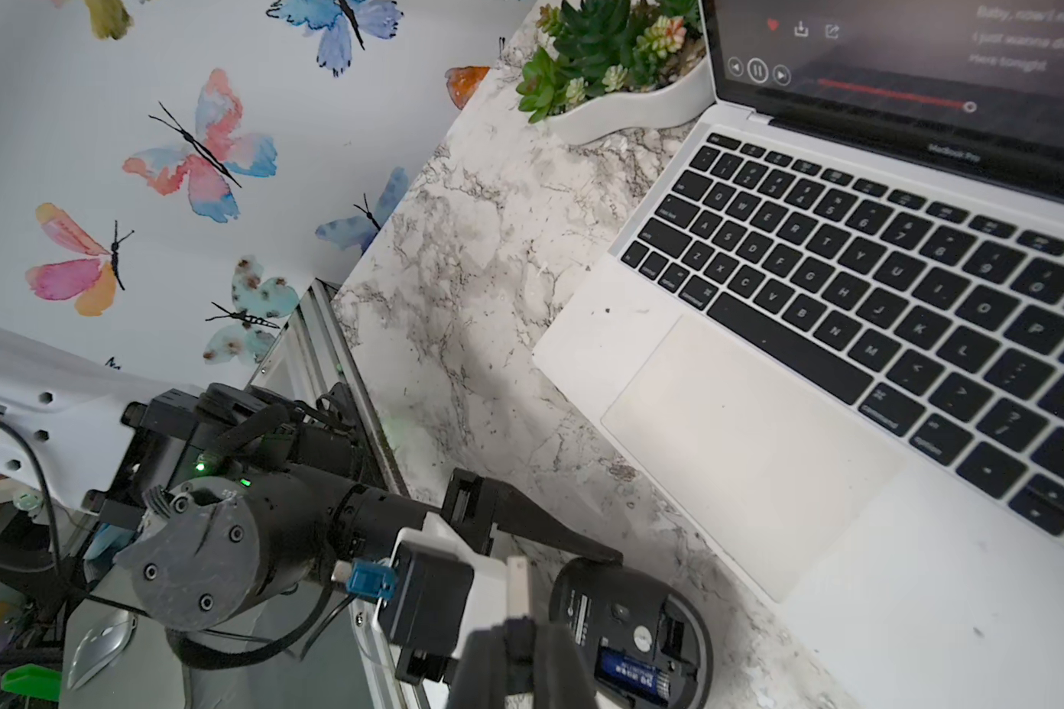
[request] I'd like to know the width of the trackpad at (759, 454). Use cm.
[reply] 8.6 centimetres
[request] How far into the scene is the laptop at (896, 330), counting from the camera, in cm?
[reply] 24.4 centimetres
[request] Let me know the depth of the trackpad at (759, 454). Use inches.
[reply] 10.4 inches
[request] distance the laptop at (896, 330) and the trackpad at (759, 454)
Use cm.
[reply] 8.3 centimetres
